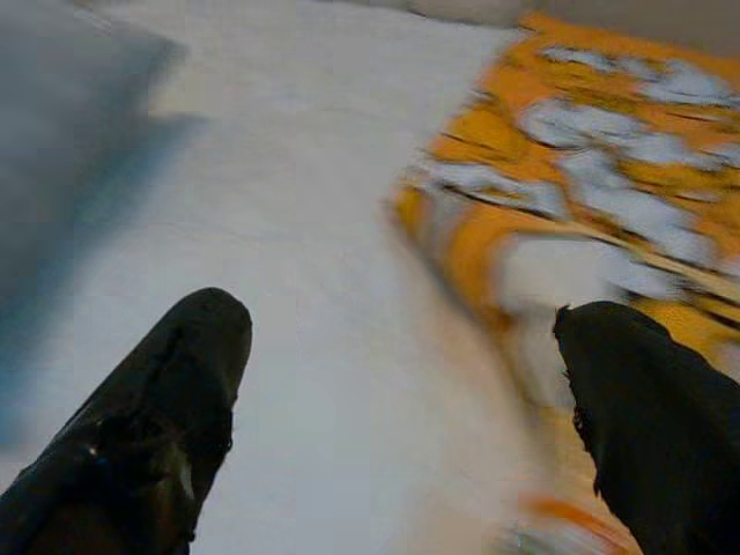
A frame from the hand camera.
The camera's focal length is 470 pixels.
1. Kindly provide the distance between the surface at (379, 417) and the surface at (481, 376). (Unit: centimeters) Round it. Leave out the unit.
8
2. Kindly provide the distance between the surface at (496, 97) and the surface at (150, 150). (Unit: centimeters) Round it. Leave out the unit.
45
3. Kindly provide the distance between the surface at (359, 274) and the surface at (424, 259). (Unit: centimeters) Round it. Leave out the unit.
6
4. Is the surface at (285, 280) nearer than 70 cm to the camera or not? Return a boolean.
true
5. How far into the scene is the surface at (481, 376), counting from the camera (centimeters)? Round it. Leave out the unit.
31
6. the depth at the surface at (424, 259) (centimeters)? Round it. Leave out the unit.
39
